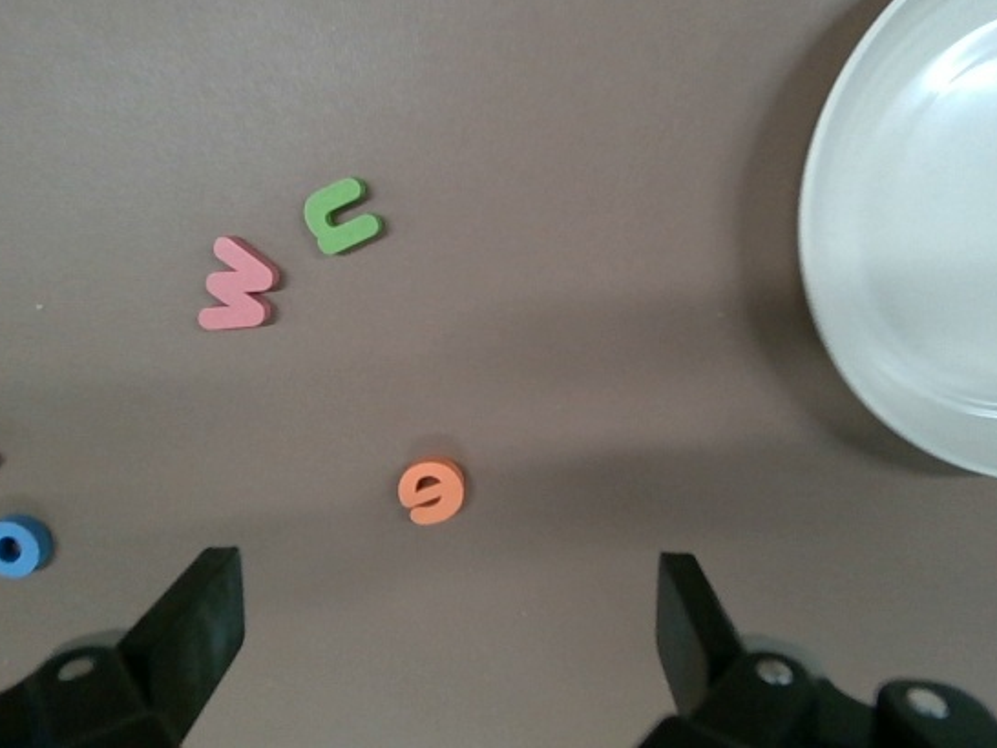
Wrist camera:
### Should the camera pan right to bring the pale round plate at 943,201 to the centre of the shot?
yes

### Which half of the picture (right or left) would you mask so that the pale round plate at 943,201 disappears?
right

